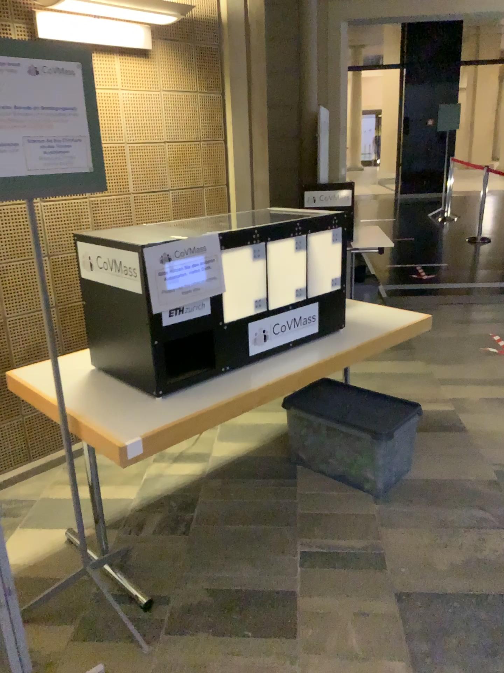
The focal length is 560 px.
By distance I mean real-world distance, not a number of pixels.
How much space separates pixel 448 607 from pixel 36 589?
4.78ft

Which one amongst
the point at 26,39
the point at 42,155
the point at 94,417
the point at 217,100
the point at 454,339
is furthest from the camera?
the point at 454,339

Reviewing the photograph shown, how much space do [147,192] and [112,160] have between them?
254 millimetres

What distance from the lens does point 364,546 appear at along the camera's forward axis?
7.29 ft

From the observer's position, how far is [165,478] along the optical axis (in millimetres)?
2729

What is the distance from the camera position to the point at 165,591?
2027 mm

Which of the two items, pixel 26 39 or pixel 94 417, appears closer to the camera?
pixel 94 417

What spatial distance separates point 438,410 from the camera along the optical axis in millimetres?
3338

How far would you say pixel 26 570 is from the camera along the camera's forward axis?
2143 millimetres

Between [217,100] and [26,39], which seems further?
[217,100]

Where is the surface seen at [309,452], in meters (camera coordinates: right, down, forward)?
(0.29, 0.61, 2.77)

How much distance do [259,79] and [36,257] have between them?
2.01m

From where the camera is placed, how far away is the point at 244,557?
219 cm

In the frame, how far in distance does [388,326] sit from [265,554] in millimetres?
1118

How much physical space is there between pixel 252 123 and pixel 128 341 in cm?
207

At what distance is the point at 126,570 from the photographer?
2.12 meters

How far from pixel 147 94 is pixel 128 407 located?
1.83 meters

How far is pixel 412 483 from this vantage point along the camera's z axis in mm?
2623

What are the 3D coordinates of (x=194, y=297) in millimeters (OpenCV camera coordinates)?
(-189, -107, 1869)

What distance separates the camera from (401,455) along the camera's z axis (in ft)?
8.65

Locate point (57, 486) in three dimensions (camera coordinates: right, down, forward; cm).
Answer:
(-92, 75, 268)

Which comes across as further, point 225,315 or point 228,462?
point 228,462

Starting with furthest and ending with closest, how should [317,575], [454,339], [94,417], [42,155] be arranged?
[454,339] > [317,575] > [94,417] > [42,155]
